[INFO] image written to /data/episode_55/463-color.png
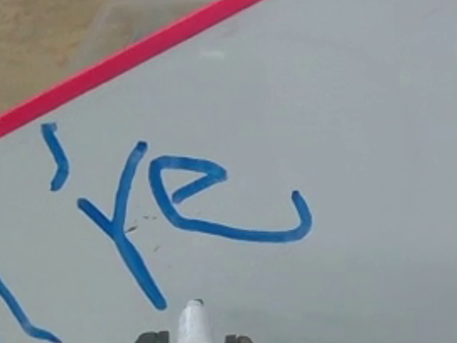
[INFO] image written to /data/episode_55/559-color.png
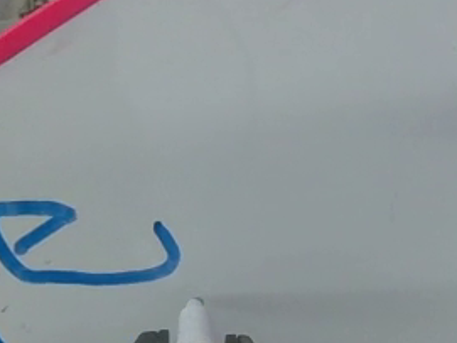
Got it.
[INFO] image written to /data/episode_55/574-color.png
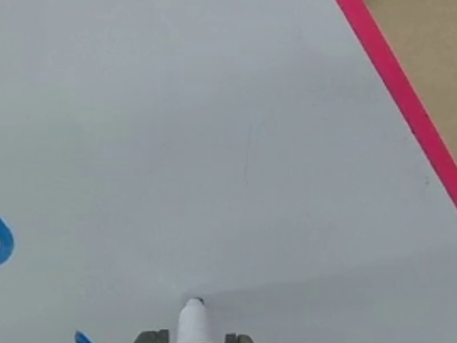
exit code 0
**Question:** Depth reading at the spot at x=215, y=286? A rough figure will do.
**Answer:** 0.19 m

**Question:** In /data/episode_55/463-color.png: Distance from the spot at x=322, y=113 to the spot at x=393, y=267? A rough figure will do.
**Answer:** 0.05 m

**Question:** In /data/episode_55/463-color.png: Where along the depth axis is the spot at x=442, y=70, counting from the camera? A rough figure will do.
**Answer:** 0.20 m

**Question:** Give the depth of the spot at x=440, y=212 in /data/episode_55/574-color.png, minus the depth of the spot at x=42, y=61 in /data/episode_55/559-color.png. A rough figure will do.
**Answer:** 0.03 m

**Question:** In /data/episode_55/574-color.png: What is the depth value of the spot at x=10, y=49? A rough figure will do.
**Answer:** 0.17 m

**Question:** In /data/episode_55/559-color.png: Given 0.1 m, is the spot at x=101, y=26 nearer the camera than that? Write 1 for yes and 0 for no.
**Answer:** 0

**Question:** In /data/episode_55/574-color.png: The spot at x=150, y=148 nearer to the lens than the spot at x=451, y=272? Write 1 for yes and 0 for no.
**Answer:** 1

